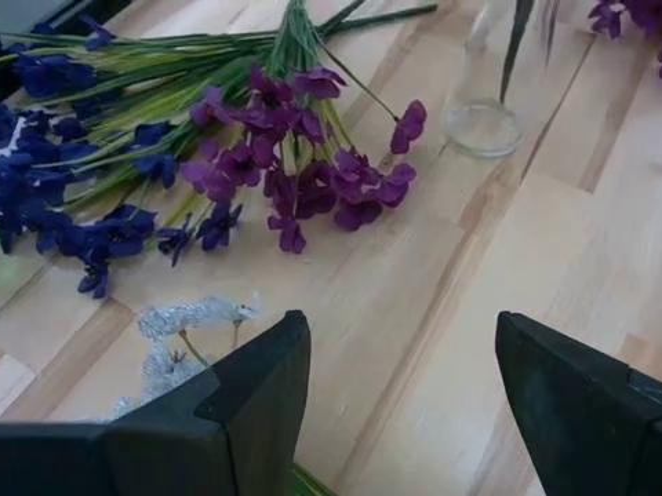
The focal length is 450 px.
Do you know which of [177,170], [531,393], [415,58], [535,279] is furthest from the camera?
[415,58]

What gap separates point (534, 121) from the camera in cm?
30.4

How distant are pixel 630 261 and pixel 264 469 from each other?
0.259 metres

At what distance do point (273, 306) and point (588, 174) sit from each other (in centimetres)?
21.8

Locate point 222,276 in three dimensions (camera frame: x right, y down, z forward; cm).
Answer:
(-6.3, 1.7, 26.6)

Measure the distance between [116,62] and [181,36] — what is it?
5.3cm

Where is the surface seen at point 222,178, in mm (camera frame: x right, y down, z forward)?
(-57, -37, 245)

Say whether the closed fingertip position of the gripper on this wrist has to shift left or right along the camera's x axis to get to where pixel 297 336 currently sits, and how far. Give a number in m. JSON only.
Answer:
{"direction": "left", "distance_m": 0.025}

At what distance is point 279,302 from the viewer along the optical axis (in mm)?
256

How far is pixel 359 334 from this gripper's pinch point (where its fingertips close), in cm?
13.8

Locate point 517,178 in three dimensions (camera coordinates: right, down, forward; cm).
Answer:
(12.2, -4.6, 28.3)

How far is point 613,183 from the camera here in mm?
275

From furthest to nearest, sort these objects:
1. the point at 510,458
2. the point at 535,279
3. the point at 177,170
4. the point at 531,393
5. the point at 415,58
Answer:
the point at 415,58 > the point at 177,170 > the point at 535,279 > the point at 510,458 > the point at 531,393

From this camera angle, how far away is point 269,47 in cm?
35.2

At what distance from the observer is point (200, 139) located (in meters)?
0.306

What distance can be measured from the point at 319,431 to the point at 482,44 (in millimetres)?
308

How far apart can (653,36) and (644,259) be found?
20.9cm

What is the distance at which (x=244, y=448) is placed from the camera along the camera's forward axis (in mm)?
65

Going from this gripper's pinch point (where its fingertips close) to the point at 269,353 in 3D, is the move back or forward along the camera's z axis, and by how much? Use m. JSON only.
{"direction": "back", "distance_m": 0.027}

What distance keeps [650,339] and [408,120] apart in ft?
0.617

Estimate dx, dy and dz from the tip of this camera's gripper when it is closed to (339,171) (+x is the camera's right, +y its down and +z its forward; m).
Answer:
(-0.014, -0.060, 0.124)

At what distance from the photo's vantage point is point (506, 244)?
0.261 m

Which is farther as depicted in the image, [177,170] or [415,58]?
[415,58]

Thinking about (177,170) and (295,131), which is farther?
(177,170)

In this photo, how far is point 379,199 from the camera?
0.270m

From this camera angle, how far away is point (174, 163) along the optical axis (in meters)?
0.278

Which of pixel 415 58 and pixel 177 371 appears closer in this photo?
pixel 177 371
